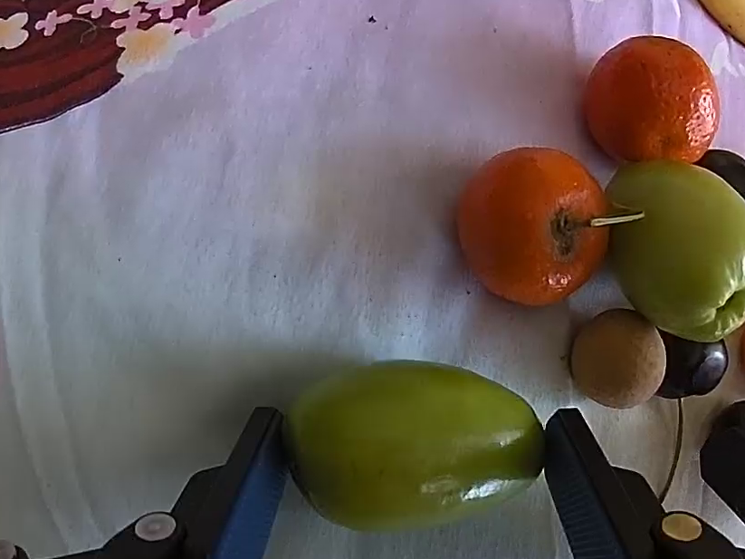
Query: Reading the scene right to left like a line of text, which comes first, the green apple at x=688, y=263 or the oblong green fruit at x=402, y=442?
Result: The green apple.
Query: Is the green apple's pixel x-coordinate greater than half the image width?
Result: Yes.
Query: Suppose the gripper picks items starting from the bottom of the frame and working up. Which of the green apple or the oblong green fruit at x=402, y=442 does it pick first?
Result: The oblong green fruit.
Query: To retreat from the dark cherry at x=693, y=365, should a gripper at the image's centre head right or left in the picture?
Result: Left.
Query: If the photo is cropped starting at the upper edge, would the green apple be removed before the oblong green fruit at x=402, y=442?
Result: Yes.
